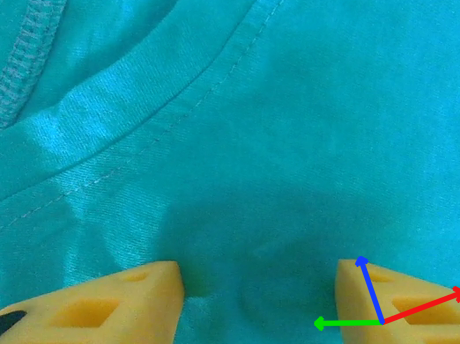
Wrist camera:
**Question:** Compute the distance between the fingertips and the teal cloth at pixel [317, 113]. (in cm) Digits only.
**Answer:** 4.7

